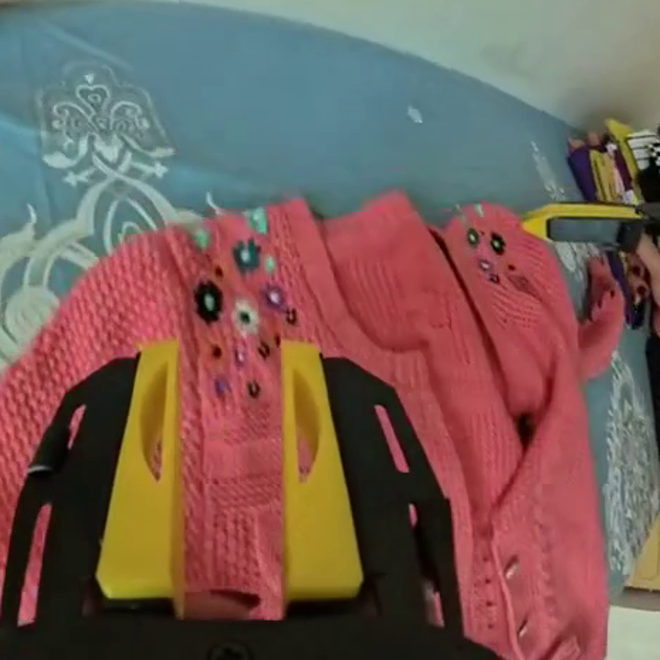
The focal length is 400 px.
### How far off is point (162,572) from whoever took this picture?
5.6cm

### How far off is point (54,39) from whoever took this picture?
24.9cm

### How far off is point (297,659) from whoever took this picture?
4.5cm

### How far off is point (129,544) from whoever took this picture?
5.9cm

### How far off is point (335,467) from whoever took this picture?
8.4cm

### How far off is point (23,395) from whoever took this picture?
17.9cm

